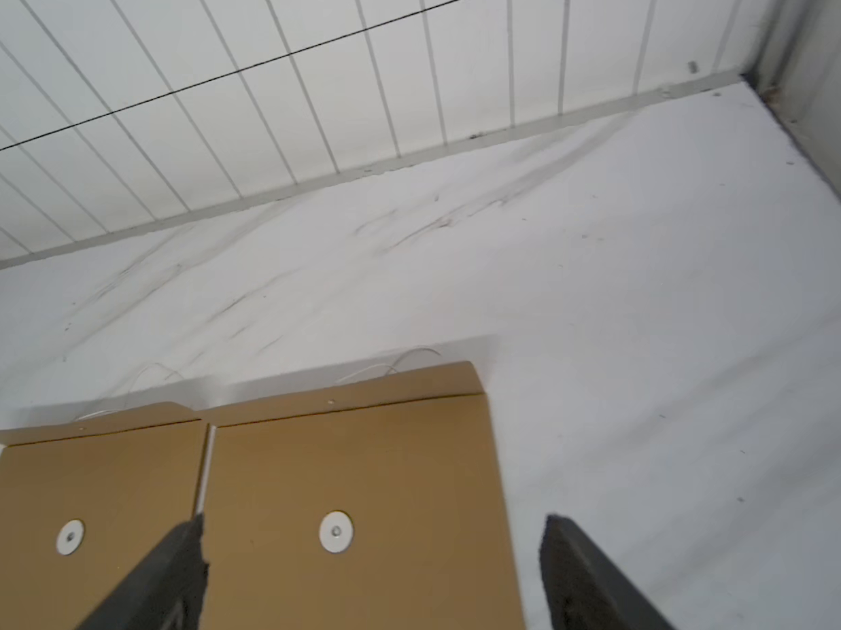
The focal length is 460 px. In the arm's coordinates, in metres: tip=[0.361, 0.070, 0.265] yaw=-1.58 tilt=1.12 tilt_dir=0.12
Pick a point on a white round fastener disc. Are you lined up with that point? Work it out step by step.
White round fastener disc: pixel (336, 525)
Spot straight below the gripper: (477, 615)
Error right in the image ≈ -0.096 m
Error up in the image ≈ 0.053 m
Image right, in the arm's axes = (cos(yaw), sin(yaw)) = (cos(-1.58), sin(-1.58)) = (-0.009, -1.000)
Image up, in the arm's axes = (-sin(yaw), cos(yaw)) = (1.000, -0.009)
Move = error right · image right + error up · image up = -0.096 · (-0.009, -1.000) + 0.053 · (1.000, -0.009) = (0.054, 0.096) m
New position = tip + move = (0.361, 0.070) + (0.054, 0.096) = (0.415, 0.166) m
Distance to move = √(0.054² + 0.096²) = 0.110 m
Lined up (within 0.02 m)? 0.110 ≥ 0.02, so no
